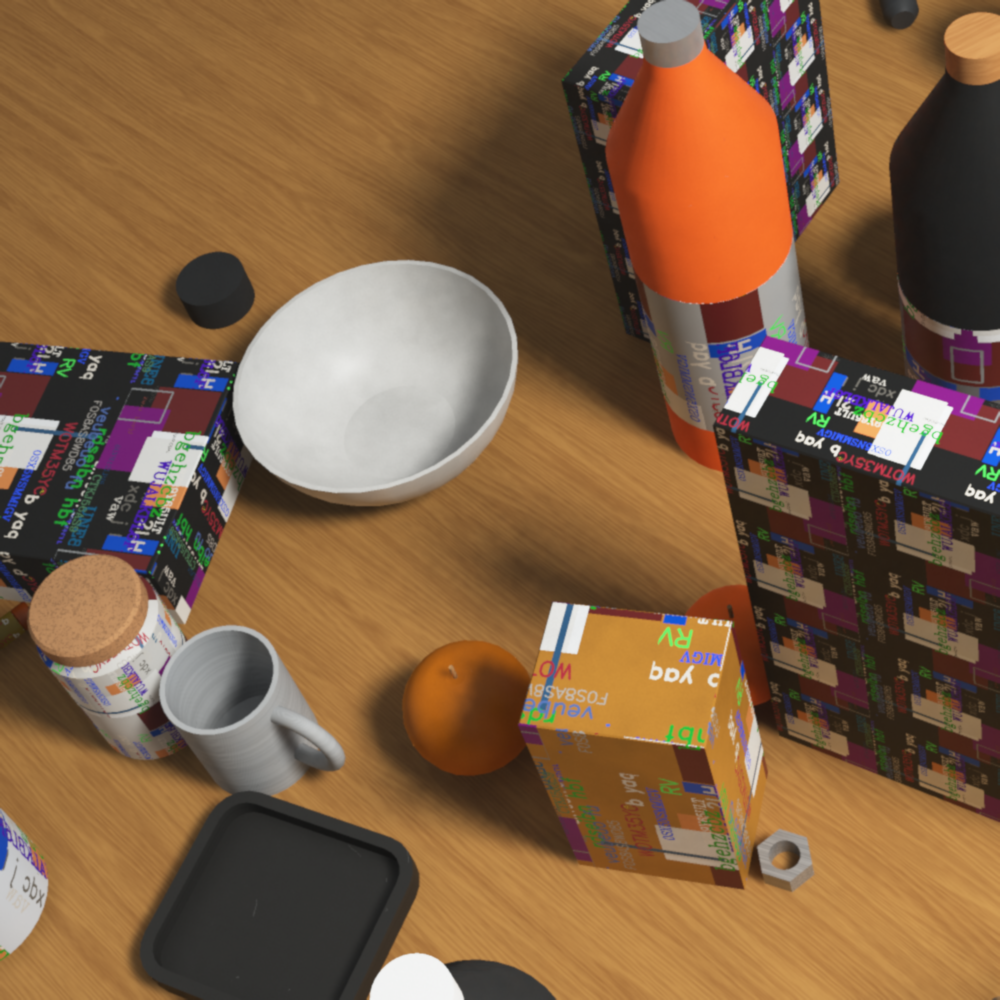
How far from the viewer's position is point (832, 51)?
1.337 m

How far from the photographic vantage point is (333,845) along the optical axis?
3.502 ft

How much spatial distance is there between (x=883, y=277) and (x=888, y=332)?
0.044 m

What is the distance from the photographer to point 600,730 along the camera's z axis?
89.6 centimetres

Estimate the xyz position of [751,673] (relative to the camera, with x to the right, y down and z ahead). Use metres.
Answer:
(0.131, 0.091, 1.022)

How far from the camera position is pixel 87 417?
3.976ft

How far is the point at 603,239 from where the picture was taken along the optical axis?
116.1cm

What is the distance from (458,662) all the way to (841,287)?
1.201 feet

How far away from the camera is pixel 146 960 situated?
103.9cm

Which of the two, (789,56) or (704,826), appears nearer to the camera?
(704,826)

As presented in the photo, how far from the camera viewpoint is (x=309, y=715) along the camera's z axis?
43.27 inches

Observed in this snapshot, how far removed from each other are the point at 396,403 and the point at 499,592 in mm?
162

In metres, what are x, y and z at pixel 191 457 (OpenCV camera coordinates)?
(-0.185, -0.026, 1.175)

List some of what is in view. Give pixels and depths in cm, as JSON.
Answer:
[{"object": "nut", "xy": [780, 846], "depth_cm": 100.6}, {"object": "tray", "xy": [279, 906], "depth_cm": 105.3}]

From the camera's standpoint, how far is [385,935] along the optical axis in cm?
101.8

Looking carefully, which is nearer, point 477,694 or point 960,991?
point 960,991

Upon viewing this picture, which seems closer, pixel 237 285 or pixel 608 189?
pixel 608 189

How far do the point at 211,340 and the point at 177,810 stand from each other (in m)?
0.348
